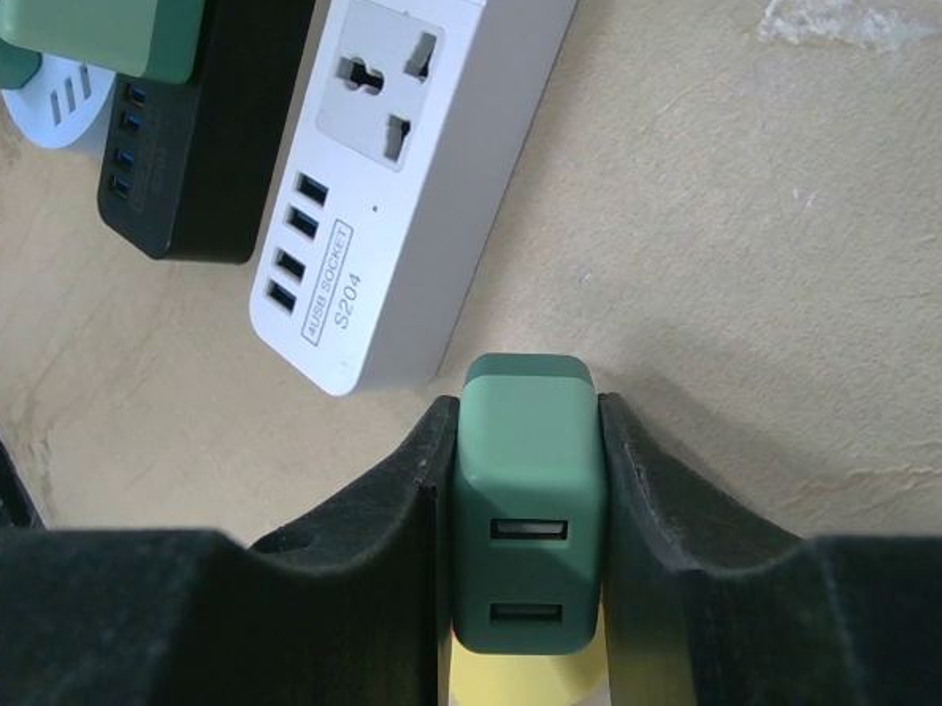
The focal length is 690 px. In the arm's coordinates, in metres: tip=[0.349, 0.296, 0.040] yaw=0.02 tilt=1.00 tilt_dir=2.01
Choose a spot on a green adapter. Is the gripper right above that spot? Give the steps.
Green adapter: at (528, 479)
Spot straight below the gripper: (593, 395)
Error right in the picture ≈ 0.022 m (measured parallel to the ground, though from here the point appears left of the landing spot)
Error up in the picture ≈ -0.006 m
Picture right, in the arm's axes = (cos(yaw), sin(yaw)) = (cos(0.02), sin(0.02)) = (1.000, 0.020)
Picture up, in the arm's axes = (-sin(yaw), cos(yaw)) = (-0.020, 1.000)
Move = error right * picture right + error up * picture up = 0.022 * (1.000, 0.020) + (-0.006) * (-0.020, 1.000) = (0.022, -0.006) m
Target = tip + move = (0.349, 0.296) + (0.022, -0.006) = (0.371, 0.290) m
Distance to move = sqrt(0.022^2 + (-0.006)^2) = 0.023 m
Lined up (within 0.02 m)? 0.023 >= 0.02, so no
